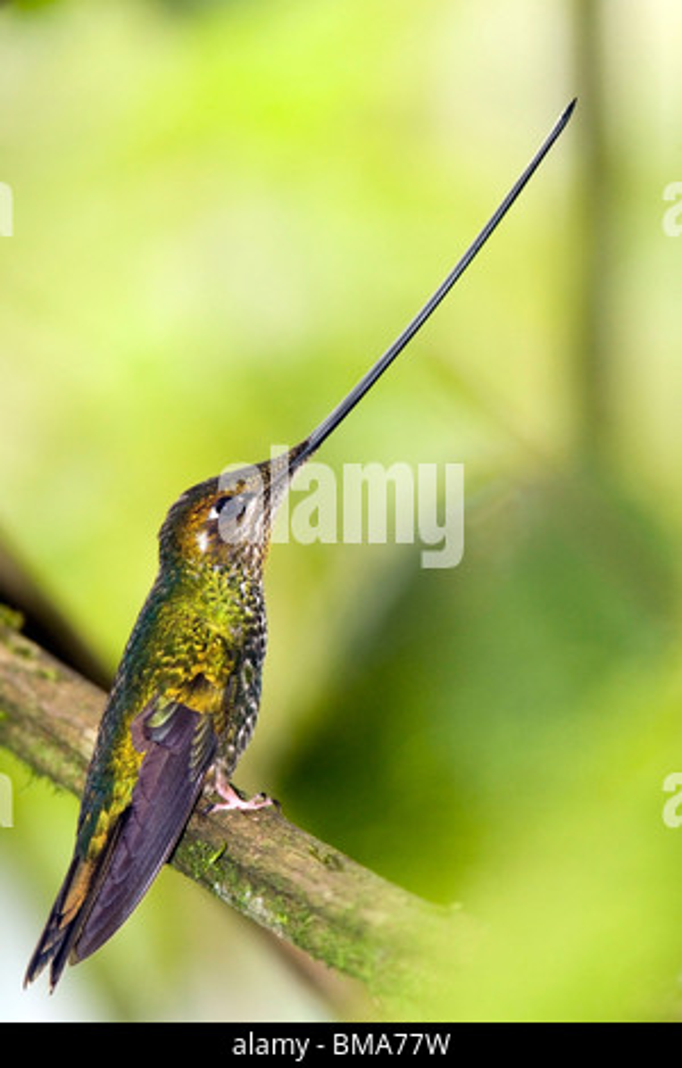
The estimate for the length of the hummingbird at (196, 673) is 215 mm.
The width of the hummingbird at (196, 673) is 31 mm.
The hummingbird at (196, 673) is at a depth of 368 mm.
